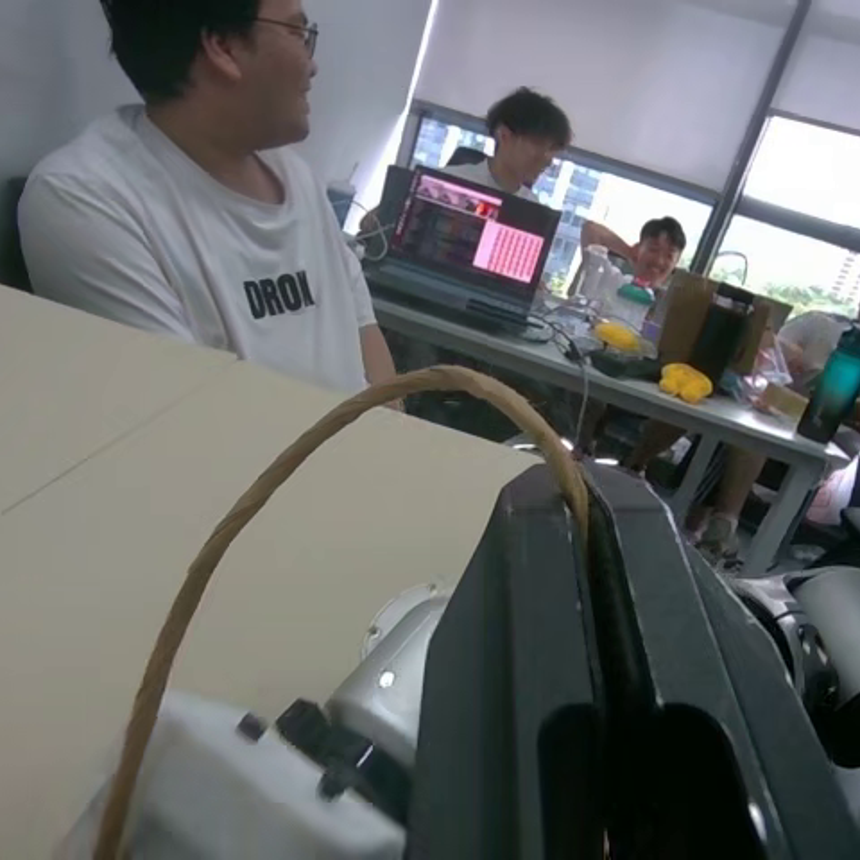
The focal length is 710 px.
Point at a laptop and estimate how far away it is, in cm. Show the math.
Location: (470, 246)
Opposite edges: (395, 227), (540, 274)
Size in pixels = sqrt((540 - 395)^2 + (274 - 227)^2) = 152 px
Actual size ≈ 30.3 cm
Distance from the camera = focal length * actual size / size in pixels = 710 * 30.3 / 152 = 141.5 cm
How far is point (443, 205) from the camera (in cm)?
137.1
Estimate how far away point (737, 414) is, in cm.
132.4
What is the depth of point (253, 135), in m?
0.87
